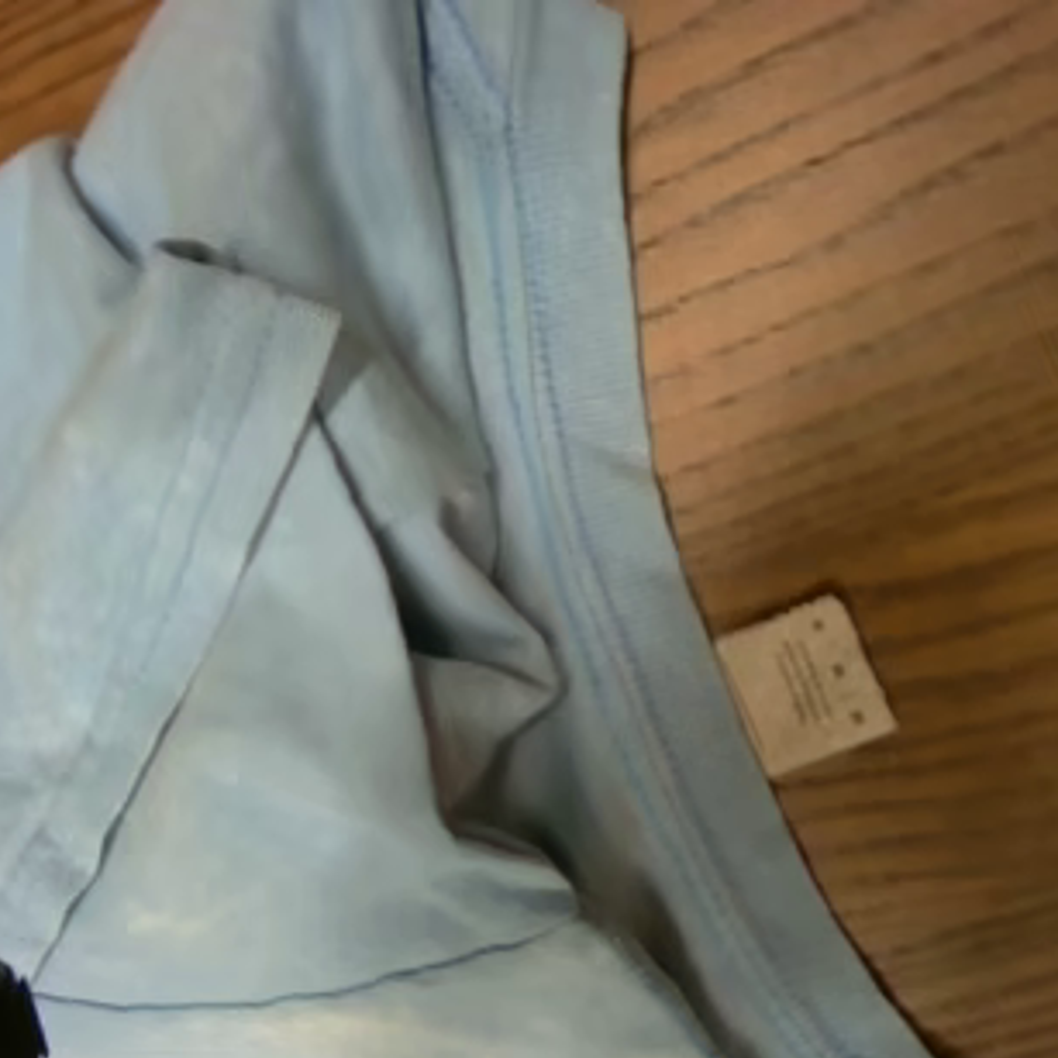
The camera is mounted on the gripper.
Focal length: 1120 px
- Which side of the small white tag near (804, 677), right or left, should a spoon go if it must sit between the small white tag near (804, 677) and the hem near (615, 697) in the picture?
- Left.
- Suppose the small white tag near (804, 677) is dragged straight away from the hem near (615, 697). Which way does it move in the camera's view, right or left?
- Right.
